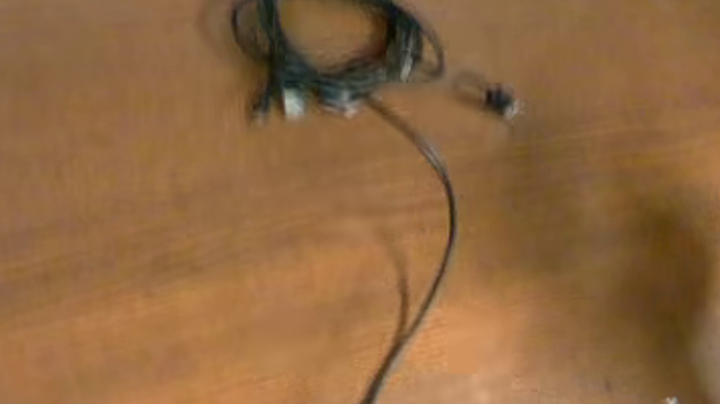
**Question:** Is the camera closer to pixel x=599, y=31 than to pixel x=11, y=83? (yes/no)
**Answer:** No.

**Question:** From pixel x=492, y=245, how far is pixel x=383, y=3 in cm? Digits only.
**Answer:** 18.5

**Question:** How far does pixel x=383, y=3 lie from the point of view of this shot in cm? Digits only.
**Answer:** 45.7

